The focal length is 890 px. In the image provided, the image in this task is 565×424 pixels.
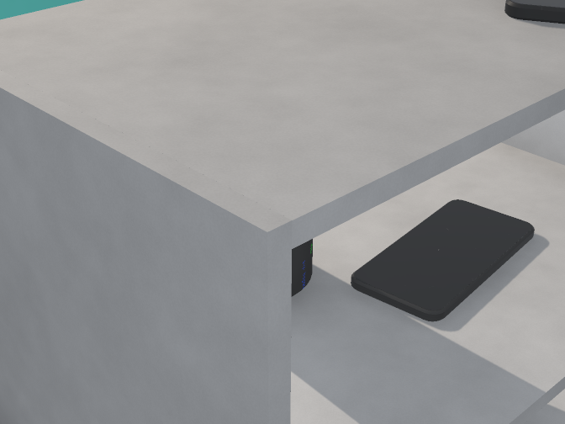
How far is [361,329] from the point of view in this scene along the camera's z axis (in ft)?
1.794

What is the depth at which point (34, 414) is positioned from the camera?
0.496 metres

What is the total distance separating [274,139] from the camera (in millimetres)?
336

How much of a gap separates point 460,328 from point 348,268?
0.093 metres

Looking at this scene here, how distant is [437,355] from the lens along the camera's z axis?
20.66 inches

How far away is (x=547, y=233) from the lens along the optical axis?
648 millimetres

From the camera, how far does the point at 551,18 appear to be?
45.8 centimetres

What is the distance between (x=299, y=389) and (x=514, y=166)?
1.104 feet

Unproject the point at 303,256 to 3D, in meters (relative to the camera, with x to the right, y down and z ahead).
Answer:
(0.013, 0.028, 0.561)

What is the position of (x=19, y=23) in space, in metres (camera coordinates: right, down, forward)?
(-0.137, -0.098, 0.460)

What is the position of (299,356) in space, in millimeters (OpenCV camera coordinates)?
(10, 85, 524)

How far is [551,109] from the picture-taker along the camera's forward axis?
1.243 ft

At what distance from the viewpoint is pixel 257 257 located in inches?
11.14

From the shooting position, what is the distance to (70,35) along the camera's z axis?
1.454 feet
